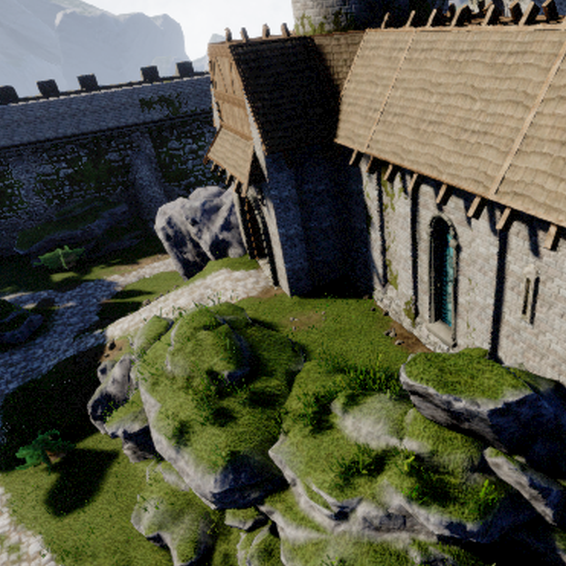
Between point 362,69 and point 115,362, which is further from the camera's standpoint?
point 115,362

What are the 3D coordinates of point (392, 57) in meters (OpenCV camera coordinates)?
(3.58, -7.11, 15.89)

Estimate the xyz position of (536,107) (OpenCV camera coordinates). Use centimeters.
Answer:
(555, -382, 1034)

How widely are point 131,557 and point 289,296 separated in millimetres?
10574

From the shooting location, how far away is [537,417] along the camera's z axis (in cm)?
955

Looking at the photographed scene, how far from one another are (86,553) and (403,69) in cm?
1818

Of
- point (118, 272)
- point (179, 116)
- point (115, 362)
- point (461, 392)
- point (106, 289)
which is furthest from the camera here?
point (179, 116)

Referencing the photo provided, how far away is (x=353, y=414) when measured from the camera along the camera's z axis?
39.6 feet

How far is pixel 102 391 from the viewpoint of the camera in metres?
20.5

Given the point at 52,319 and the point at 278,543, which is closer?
the point at 278,543

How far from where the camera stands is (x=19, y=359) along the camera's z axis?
27.2m

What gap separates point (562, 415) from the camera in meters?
9.93

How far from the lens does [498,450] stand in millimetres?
9924

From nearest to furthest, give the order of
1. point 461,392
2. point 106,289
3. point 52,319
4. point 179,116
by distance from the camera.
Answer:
point 461,392 → point 52,319 → point 106,289 → point 179,116

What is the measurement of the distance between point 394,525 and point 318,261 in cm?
1202

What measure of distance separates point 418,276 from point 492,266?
413 cm

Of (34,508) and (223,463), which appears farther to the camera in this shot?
(34,508)

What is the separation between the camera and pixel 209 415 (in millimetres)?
14104

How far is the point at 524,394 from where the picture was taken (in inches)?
353

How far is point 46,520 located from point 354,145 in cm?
1665

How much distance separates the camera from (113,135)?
4291cm

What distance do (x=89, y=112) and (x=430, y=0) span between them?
30.4m

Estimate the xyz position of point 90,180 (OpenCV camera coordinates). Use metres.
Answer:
(-15.33, -8.09, 43.95)
